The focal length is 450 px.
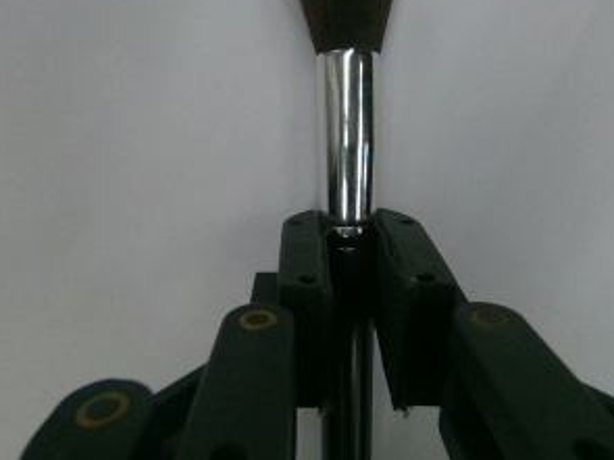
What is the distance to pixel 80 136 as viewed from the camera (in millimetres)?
104

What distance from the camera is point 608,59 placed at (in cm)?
10.1

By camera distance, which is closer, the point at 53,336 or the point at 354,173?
the point at 354,173

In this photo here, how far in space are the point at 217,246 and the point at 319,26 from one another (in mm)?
53

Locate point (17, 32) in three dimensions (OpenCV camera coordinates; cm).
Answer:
(-6.6, -4.5, 10.1)

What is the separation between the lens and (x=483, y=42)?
0.331ft

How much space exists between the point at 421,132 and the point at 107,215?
7.6 centimetres

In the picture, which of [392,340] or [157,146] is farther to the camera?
[157,146]

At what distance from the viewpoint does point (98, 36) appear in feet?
0.333

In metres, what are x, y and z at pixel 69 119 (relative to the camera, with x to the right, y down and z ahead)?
(-0.055, -0.026, 0.104)

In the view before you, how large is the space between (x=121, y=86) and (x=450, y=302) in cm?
8.5

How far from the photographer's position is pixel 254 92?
4.03 inches

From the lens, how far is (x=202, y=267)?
4.22 inches

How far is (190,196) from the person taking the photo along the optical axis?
10.5 centimetres

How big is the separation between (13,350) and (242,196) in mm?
68

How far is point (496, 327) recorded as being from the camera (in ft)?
0.208

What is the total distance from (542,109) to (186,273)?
9.0 centimetres

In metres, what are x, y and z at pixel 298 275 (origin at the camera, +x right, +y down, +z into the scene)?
(-0.001, 0.007, 0.072)

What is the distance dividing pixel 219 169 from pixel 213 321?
0.036 m

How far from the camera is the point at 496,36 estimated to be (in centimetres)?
10.1
